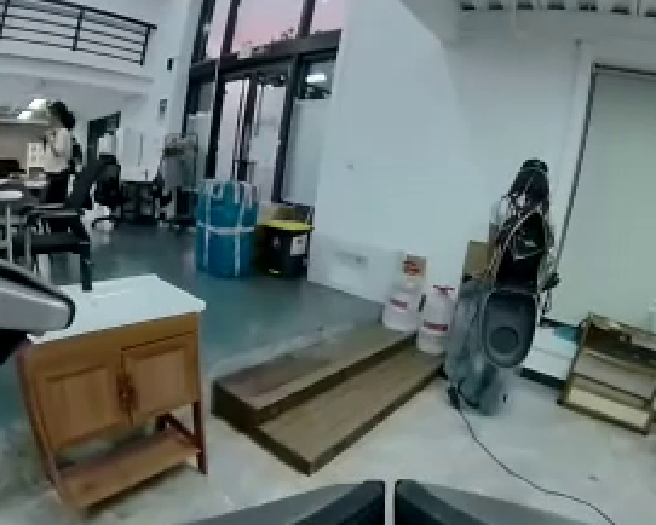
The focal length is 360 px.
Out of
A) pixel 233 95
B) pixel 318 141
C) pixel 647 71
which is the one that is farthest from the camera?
pixel 233 95

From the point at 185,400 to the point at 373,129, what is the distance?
2.88 m

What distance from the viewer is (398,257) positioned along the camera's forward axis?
3.09m

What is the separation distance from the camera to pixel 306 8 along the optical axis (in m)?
4.24

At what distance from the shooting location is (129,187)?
6388 millimetres

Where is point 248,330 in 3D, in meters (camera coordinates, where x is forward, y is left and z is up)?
(2.317, 0.512, -0.421)

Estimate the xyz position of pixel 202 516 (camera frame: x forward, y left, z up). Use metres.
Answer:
(1.180, 0.506, -0.926)

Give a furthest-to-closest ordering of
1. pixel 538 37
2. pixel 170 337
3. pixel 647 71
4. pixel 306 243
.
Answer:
1. pixel 306 243
2. pixel 538 37
3. pixel 647 71
4. pixel 170 337

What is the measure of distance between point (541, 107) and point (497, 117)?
345 millimetres

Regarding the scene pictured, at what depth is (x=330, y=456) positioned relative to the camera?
153.5 cm

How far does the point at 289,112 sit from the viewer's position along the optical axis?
447.2 centimetres

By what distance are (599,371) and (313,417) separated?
2.03m

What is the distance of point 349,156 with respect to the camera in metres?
3.56

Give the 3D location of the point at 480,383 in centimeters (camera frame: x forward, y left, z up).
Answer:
(204.9, -93.0, -74.1)

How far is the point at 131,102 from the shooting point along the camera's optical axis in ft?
22.52

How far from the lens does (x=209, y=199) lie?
11.275ft

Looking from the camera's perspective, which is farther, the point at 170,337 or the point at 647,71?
the point at 647,71

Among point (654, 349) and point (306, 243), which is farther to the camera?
point (306, 243)

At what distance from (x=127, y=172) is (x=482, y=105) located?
6157 mm

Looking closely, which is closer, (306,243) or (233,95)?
(306,243)

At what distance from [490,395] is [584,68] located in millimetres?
2471

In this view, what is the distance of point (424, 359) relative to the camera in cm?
252.3

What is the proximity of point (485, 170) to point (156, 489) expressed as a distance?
2919 millimetres
